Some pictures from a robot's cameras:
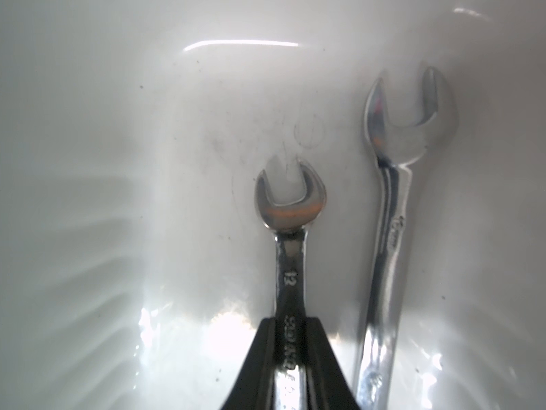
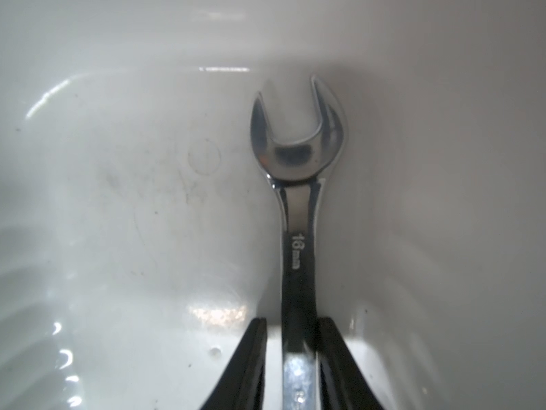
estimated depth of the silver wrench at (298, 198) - 7.8 cm
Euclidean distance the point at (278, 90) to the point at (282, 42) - 1.3 cm
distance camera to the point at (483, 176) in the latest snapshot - 7.8 cm
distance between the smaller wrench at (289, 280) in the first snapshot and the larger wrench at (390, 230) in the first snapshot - 4.3 cm
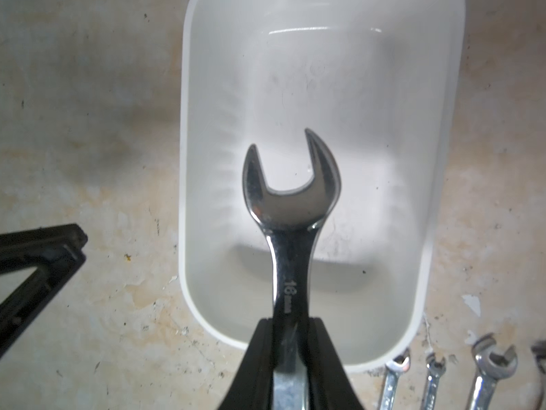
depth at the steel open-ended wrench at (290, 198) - 8.1 cm
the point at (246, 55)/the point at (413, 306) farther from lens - the point at (246, 55)
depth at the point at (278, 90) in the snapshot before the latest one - 7.5 cm
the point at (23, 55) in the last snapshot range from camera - 26.0 cm
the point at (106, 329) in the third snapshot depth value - 27.7 cm
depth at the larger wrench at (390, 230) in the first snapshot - 8.9 cm
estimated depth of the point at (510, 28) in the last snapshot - 16.1 cm
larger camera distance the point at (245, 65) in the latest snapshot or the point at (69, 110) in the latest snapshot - the point at (69, 110) in the latest snapshot
